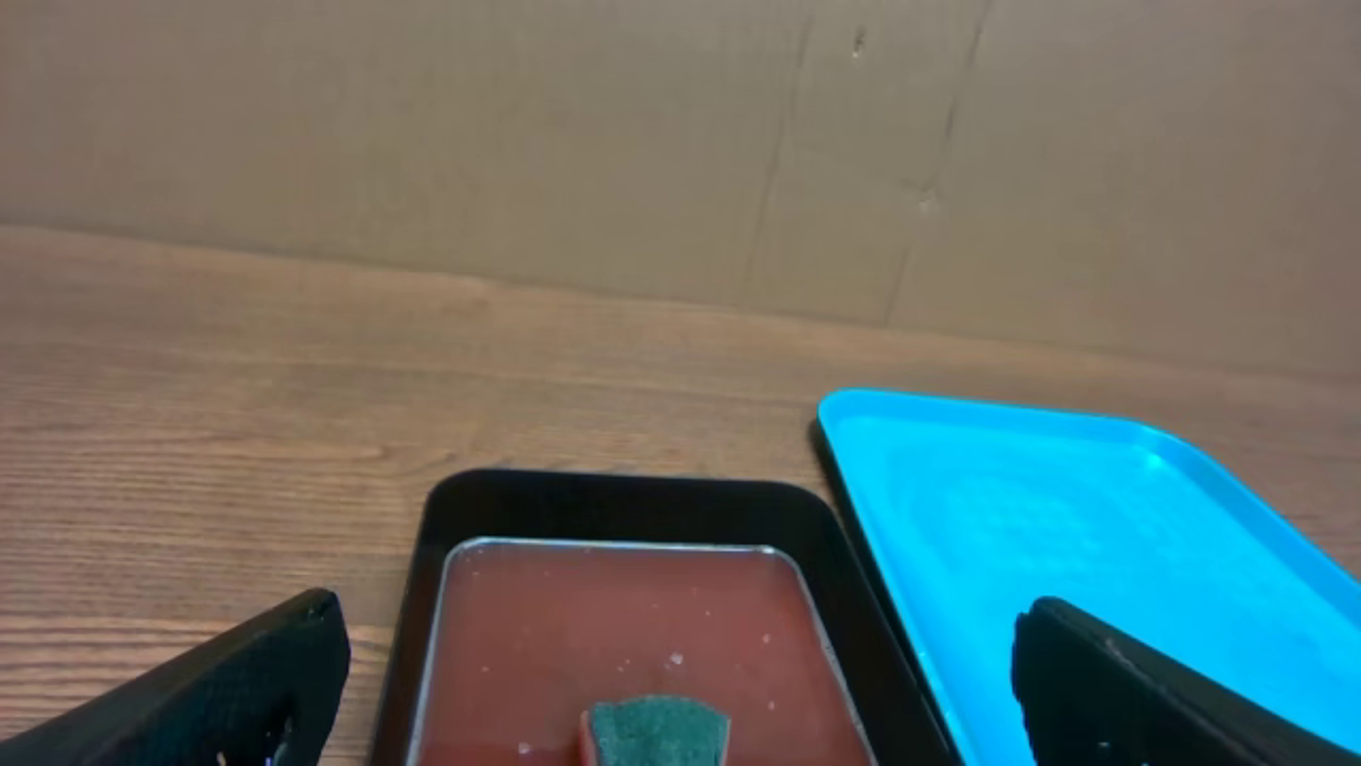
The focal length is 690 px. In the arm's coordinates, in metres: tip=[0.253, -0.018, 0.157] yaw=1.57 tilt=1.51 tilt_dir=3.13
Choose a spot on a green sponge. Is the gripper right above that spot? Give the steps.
Green sponge: pixel (658, 733)
Going straight down, the gripper lands: below the image
Gap right in the image ≈ 0.018 m
Gap up in the image ≈ 0.076 m
Image right, in the arm's axes = (cos(yaw), sin(yaw)) = (cos(1.57), sin(1.57)) = (0.001, 1.000)
Image up, in the arm's axes = (-sin(yaw), cos(yaw)) = (-1.000, 0.001)
Move = gap right · image right + gap up · image up = 0.018 · (0.001, 1.000) + 0.076 · (-1.000, 0.001) = (-0.076, 0.018) m
Target = tip + move = (0.253, -0.018) + (-0.076, 0.018) = (0.177, 0.000) m
Length of the move = √((-0.076)² + 0.018²) = 0.078 m
Lined up (within 0.02 m)? 0.078 ≥ 0.02, so no
